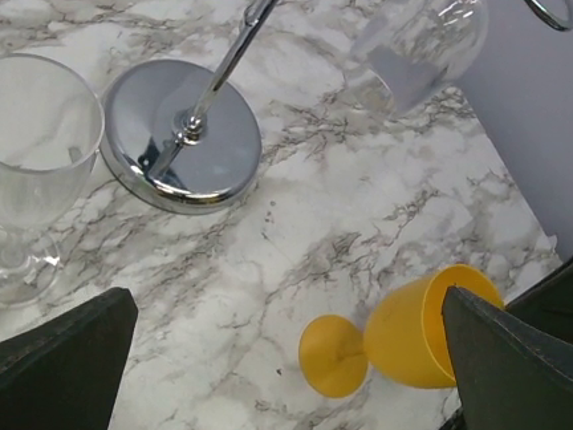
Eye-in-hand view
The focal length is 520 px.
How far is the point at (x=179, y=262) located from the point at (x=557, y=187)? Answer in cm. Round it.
around 54 centimeters
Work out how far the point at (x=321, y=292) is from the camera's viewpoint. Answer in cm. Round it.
around 49 centimeters
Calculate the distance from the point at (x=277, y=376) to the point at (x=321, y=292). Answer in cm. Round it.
around 9 centimeters
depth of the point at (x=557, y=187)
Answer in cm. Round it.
around 70 centimeters
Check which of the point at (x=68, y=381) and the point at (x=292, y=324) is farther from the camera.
the point at (x=292, y=324)
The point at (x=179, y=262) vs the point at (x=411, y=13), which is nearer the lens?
the point at (x=411, y=13)
